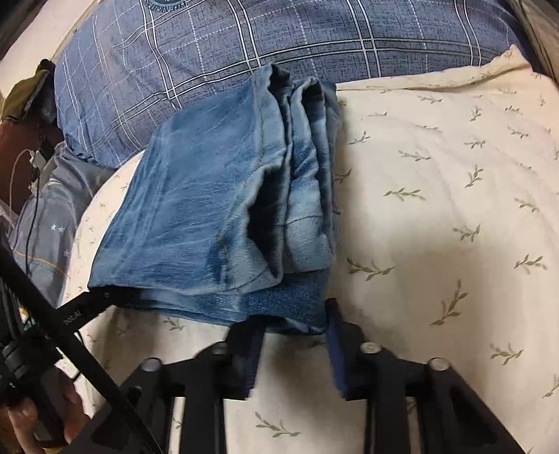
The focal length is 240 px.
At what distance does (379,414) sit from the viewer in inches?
1.71

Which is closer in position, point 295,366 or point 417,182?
point 295,366

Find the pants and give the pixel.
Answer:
(220, 210)

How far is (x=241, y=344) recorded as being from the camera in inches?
3.19

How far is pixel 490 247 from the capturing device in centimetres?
9.5

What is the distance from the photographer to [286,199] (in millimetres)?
99

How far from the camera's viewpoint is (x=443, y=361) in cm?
5.7

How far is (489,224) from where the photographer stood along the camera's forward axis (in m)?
0.102

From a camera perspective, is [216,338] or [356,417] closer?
[356,417]

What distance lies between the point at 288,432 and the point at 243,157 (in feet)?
0.484

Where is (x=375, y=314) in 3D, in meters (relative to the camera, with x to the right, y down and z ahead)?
(0.048, 0.044, 0.106)

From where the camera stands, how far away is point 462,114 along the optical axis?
159mm

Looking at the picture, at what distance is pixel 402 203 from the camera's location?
0.442ft

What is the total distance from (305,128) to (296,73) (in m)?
0.219

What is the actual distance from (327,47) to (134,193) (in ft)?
0.923

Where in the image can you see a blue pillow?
(288, 39)

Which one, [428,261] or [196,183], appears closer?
[428,261]

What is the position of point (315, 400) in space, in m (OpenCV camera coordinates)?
(0.017, 0.086, 0.093)

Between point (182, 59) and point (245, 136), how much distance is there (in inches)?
11.42
